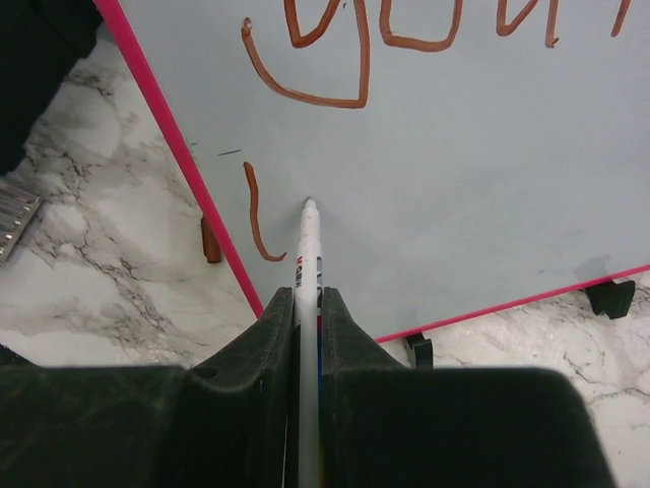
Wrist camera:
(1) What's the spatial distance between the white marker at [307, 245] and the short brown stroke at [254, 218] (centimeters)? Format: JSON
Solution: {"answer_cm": 4.3}
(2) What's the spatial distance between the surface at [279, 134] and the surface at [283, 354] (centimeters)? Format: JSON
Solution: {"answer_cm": 9.3}
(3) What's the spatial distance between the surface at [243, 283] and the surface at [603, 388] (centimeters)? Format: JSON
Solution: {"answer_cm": 28.1}
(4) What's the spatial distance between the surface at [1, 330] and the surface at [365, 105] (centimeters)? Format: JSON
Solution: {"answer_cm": 34.5}
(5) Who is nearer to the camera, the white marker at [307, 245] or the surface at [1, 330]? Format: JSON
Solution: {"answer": "white marker at [307, 245]"}
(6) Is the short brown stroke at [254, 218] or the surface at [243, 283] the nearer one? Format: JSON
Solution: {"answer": "short brown stroke at [254, 218]"}
